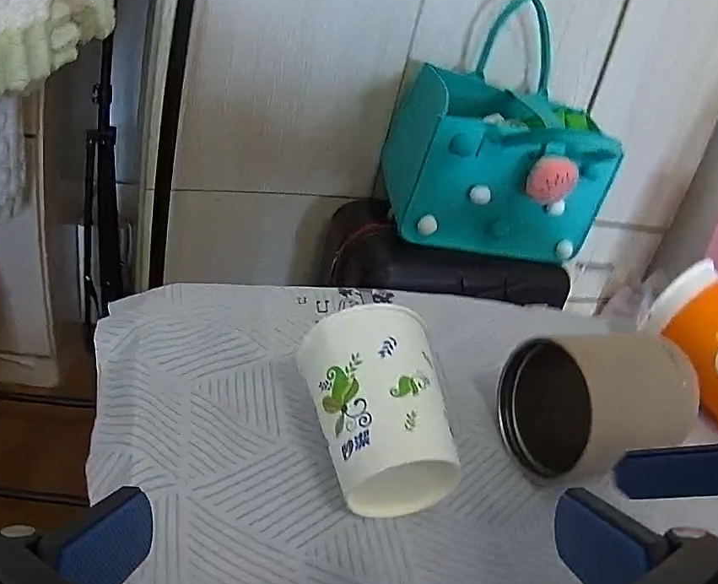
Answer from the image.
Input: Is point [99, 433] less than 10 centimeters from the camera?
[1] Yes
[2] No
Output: 2
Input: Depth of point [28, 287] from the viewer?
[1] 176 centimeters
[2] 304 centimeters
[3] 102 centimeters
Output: 3
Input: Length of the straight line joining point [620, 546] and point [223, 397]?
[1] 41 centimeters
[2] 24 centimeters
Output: 2
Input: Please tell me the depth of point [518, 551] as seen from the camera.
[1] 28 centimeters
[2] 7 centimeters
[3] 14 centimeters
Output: 1
